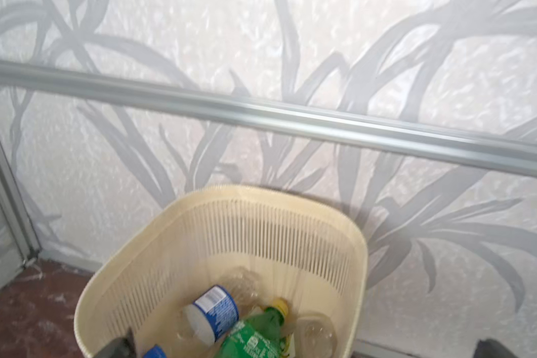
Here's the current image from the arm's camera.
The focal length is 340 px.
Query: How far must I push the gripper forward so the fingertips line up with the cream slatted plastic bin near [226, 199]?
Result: 12.8 inches in the pointing direction.
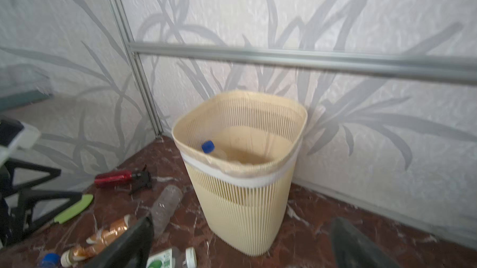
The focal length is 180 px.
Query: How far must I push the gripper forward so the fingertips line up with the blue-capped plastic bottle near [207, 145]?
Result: 13.3 inches in the pointing direction.
